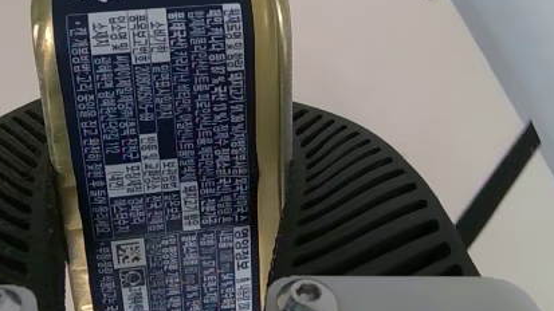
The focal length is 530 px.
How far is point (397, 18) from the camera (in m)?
0.413
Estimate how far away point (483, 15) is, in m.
0.486
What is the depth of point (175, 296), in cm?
10.7
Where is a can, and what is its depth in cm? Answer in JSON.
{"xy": [165, 59], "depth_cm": 9.5}
